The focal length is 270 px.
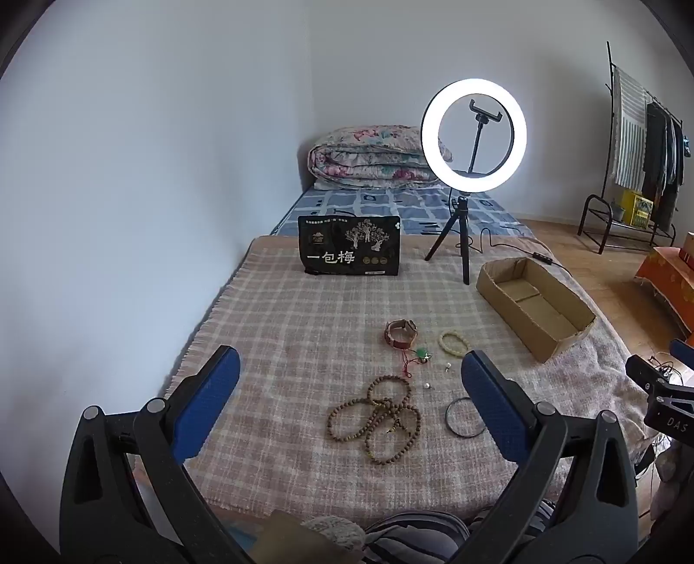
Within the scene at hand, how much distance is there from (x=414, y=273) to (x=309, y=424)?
17.07 inches

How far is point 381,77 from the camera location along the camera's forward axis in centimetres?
138.8

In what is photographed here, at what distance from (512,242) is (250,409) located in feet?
2.822

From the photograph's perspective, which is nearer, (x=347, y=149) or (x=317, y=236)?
(x=317, y=236)

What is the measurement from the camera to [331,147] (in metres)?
1.215

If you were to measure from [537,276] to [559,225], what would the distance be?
5.983 feet

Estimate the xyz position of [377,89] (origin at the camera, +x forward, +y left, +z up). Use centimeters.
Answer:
(143.9, -19.2, 120.6)

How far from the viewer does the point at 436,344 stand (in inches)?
17.61

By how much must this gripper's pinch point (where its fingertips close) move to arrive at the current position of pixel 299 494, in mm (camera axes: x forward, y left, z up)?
(112, 60, -237)

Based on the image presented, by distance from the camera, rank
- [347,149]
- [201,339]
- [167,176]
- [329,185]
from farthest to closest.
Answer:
[329,185] > [347,149] > [201,339] > [167,176]

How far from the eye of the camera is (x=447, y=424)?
0.317m

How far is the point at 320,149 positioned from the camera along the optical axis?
1218 mm

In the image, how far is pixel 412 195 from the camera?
4.074ft

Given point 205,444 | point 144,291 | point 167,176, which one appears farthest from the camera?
point 167,176

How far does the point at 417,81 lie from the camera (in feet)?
4.512

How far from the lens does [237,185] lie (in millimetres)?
681

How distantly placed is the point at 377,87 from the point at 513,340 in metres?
1.680

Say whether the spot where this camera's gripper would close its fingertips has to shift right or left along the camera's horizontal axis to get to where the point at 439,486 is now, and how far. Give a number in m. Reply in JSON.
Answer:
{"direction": "right", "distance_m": 0.115}

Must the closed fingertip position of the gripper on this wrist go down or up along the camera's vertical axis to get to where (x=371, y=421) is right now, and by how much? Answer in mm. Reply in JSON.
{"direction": "down", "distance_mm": 171}

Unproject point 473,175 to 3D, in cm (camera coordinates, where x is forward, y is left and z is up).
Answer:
(51.7, -27.7, 21.8)

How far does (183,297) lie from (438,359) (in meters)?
0.499

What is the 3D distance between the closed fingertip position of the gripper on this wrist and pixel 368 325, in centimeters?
37.7

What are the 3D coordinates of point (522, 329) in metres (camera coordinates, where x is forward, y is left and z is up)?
(0.414, -0.327, -0.105)

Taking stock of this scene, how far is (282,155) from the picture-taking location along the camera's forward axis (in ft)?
3.364

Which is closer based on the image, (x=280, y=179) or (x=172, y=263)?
(x=172, y=263)

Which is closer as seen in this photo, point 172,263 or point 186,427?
point 186,427

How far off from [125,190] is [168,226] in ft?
0.426
